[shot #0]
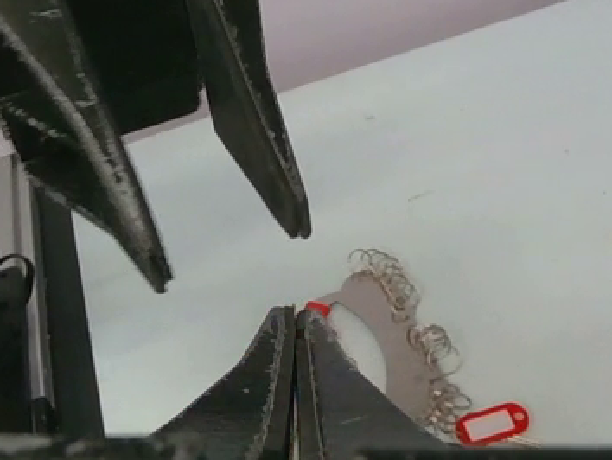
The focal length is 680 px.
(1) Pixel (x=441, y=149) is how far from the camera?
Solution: 0.660 m
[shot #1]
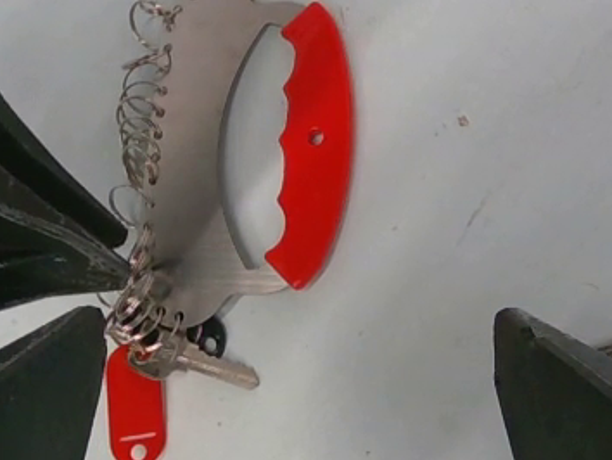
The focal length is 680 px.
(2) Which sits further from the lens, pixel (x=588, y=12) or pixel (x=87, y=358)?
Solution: Pixel (x=588, y=12)
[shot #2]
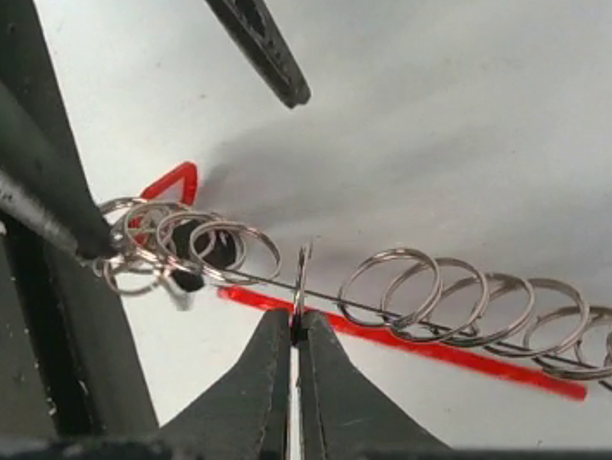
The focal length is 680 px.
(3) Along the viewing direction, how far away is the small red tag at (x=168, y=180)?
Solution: 0.255 m
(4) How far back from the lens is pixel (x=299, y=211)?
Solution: 0.251 m
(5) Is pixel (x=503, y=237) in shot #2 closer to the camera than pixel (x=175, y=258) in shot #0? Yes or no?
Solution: Yes
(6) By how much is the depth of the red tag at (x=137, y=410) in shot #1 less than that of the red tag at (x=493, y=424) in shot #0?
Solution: 0.167 m
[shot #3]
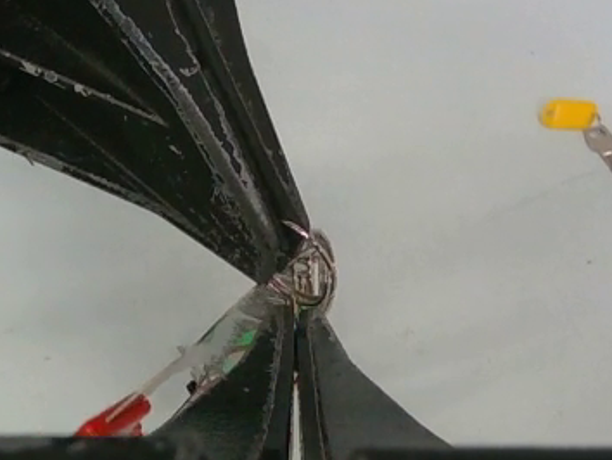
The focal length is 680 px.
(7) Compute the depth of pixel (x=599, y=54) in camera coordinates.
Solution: 0.564 m
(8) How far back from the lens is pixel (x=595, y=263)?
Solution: 0.468 m
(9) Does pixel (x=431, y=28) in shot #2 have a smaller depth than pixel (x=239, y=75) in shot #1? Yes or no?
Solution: Yes
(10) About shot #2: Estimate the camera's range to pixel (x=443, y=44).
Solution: 0.241 m
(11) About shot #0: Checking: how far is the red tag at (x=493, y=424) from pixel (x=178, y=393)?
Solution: 0.225 m
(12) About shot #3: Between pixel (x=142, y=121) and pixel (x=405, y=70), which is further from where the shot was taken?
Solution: Pixel (x=405, y=70)
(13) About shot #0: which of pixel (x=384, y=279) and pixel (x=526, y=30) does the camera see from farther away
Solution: Pixel (x=526, y=30)
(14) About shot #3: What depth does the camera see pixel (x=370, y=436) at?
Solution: 0.079 m
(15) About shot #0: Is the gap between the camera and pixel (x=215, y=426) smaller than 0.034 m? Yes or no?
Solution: No
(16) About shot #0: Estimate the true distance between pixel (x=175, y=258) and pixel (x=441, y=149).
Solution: 0.275 m
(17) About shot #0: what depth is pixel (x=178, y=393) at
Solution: 0.499 m
